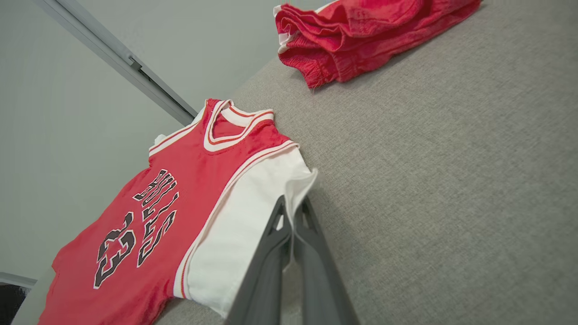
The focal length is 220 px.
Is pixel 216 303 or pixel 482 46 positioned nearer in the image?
pixel 216 303

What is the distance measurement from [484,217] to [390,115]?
0.317ft

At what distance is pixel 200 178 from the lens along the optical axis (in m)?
0.254

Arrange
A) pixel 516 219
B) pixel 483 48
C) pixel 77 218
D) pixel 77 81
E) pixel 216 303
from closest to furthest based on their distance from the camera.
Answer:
1. pixel 516 219
2. pixel 216 303
3. pixel 483 48
4. pixel 77 81
5. pixel 77 218

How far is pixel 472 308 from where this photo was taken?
0.093 meters

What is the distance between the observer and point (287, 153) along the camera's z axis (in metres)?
0.190

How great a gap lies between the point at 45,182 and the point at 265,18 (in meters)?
0.875

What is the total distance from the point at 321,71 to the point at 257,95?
0.422 ft

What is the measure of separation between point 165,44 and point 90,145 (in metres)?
0.397

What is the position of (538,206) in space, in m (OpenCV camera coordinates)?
(0.117, 0.012, 0.099)

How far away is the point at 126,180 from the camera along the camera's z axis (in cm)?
78.5

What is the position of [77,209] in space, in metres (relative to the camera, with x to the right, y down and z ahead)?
(-0.774, 0.101, 0.792)

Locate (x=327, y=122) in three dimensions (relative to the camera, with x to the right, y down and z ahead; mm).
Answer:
(35, -54, 204)

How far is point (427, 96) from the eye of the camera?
165 millimetres

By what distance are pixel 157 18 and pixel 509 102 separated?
0.738 meters

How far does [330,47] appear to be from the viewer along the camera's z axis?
0.191 m

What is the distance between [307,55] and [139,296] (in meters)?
0.283

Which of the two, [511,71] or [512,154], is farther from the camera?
[511,71]

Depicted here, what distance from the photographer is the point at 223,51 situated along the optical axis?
653 millimetres

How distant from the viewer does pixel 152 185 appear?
0.326 metres

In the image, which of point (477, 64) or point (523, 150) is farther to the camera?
point (477, 64)

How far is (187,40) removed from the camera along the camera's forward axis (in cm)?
60.8

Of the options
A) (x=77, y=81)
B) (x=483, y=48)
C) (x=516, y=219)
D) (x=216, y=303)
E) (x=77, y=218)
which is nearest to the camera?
(x=516, y=219)
